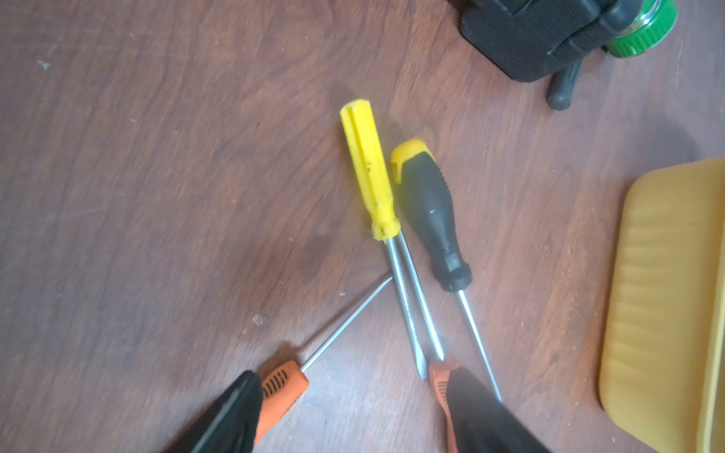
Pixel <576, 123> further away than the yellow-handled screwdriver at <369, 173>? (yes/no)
yes
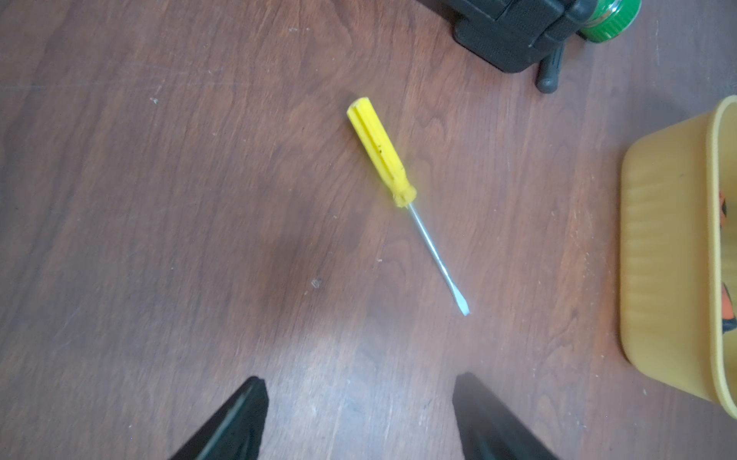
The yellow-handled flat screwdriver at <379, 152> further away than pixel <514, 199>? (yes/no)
no
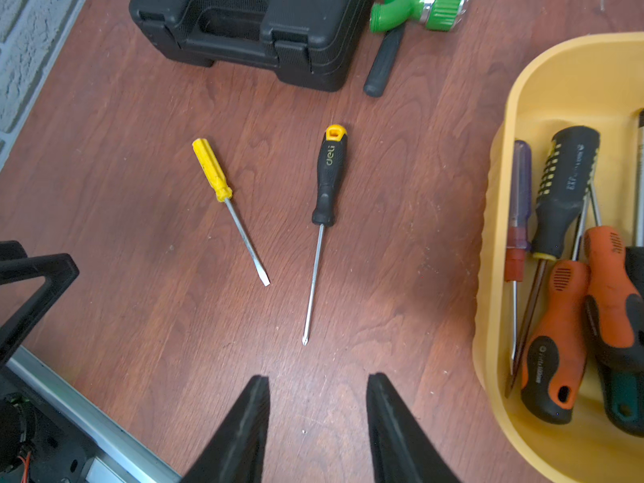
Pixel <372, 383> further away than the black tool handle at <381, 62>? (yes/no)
no
